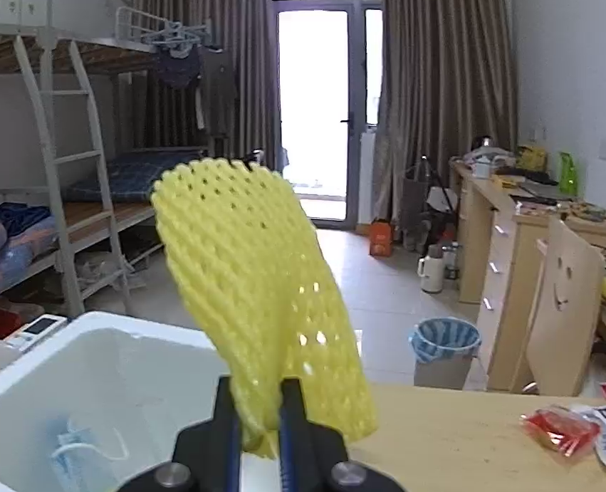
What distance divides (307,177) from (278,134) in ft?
1.543

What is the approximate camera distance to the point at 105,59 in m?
2.523

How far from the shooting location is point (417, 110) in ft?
10.765

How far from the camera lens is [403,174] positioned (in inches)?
133.55

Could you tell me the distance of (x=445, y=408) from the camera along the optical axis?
444 mm

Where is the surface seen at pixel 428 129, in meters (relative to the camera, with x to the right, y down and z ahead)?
(1.006, -0.927, 3.304)

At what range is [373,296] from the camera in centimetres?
254.4

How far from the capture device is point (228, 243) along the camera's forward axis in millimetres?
141

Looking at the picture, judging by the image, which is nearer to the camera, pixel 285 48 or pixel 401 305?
pixel 401 305

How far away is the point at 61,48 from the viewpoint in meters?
1.809

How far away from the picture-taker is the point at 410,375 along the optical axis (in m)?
1.783

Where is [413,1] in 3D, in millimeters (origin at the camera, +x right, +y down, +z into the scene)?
(930, -1975, 3062)

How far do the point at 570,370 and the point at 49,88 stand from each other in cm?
211.2

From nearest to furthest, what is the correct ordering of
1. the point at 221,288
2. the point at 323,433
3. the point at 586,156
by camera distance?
1. the point at 323,433
2. the point at 221,288
3. the point at 586,156

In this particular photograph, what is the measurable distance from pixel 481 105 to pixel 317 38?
4.860 ft

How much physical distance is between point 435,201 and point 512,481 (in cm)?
270.8

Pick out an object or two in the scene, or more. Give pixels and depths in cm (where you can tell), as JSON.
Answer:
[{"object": "blue face mask", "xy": [76, 463], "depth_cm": 21.1}, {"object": "yellow foam net sleeve", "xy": [258, 285]}, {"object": "remote", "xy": [37, 327], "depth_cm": 53.7}]

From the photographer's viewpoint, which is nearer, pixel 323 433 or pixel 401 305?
pixel 323 433
